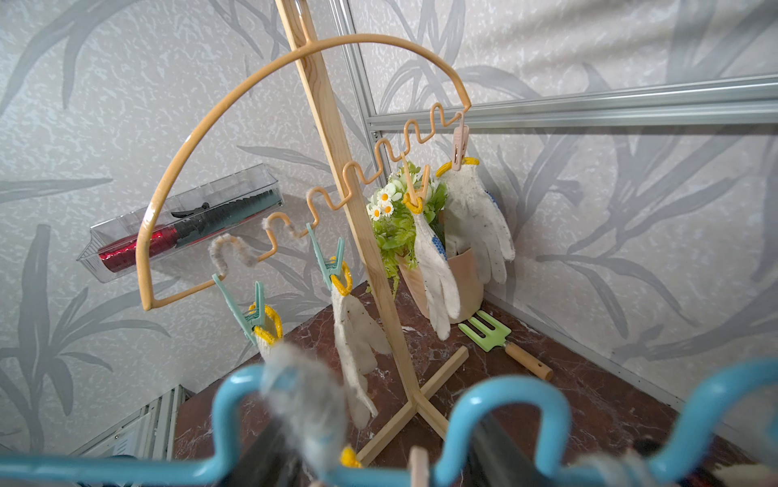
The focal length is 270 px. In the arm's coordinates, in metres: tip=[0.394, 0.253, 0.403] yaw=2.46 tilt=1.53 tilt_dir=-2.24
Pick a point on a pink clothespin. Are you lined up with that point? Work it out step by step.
Pink clothespin: pixel (463, 130)
Spot straight below the gripper: below the image
Offset right in the image ≈ 0.117 m
Offset up in the image ≈ 0.346 m
Image right, in the arm's axes = (cos(yaw), sin(yaw)) = (cos(2.46), sin(2.46)) = (-0.777, 0.630)
Image up, in the arm's axes = (-sin(yaw), cos(yaw)) = (-0.630, -0.777)
Move = offset right * image right + offset up * image up = 0.117 * (-0.777, 0.630) + 0.346 * (-0.630, -0.777) = (-0.309, -0.195) m
New position = tip + move = (0.394, 0.253) + (-0.309, -0.195) = (0.085, 0.058) m
Length of the move = sqrt((-0.309)^2 + (-0.195)^2) = 0.365 m
Lined up (within 0.02 m)? 0.365 >= 0.02, so no
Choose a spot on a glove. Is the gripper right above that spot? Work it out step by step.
Glove: pixel (476, 225)
Spot straight below the gripper: below the image
Offset right in the image ≈ 0.121 m
Offset up in the image ≈ 0.347 m
Image right, in the arm's axes = (cos(yaw), sin(yaw)) = (cos(2.46), sin(2.46)) = (-0.777, 0.630)
Image up, in the arm's axes = (-sin(yaw), cos(yaw)) = (-0.630, -0.777)
Move = offset right * image right + offset up * image up = 0.121 * (-0.777, 0.630) + 0.347 * (-0.630, -0.777) = (-0.313, -0.193) m
New position = tip + move = (0.394, 0.253) + (-0.313, -0.193) = (0.081, 0.060) m
Length of the move = sqrt((-0.313)^2 + (-0.193)^2) = 0.368 m
Lined up (within 0.02 m)? 0.368 >= 0.02, so no
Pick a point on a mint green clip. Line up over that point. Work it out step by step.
Mint green clip: pixel (330, 268)
Spot straight below the gripper: below the image
Offset right in the image ≈ -0.074 m
Offset up in the image ≈ 0.190 m
Image right, in the arm's axes = (cos(yaw), sin(yaw)) = (cos(2.46), sin(2.46)) = (-0.777, 0.630)
Image up, in the arm's axes = (-sin(yaw), cos(yaw)) = (-0.630, -0.777)
Move = offset right * image right + offset up * image up = -0.074 * (-0.777, 0.630) + 0.190 * (-0.630, -0.777) = (-0.062, -0.194) m
New position = tip + move = (0.394, 0.253) + (-0.062, -0.194) = (0.332, 0.059) m
Length of the move = sqrt((-0.062)^2 + (-0.194)^2) = 0.204 m
Lined up before moving (within 0.02 m)? 0.204 >= 0.02, so no
